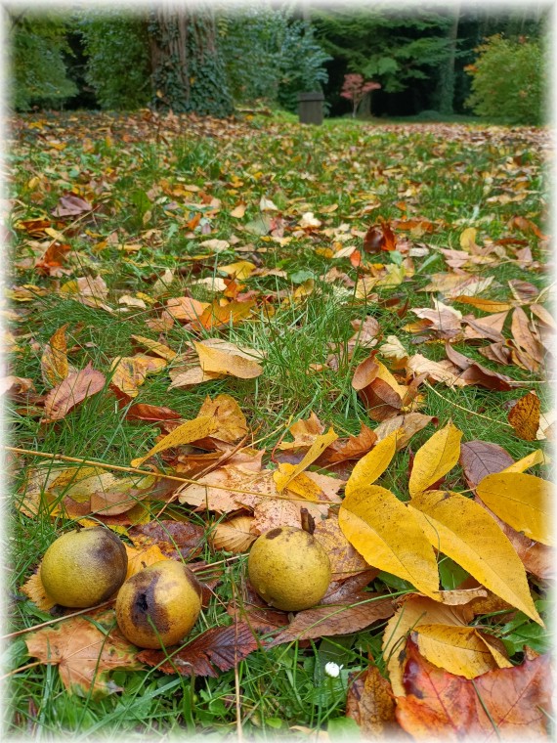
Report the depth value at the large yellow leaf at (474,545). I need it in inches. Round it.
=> That's 19 inches.
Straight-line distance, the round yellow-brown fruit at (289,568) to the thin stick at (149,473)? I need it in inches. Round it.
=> About 5 inches, straight-line.
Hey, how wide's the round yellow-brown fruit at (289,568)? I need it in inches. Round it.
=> It measures about 2 inches.
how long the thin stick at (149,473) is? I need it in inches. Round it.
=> Maybe 8 inches.
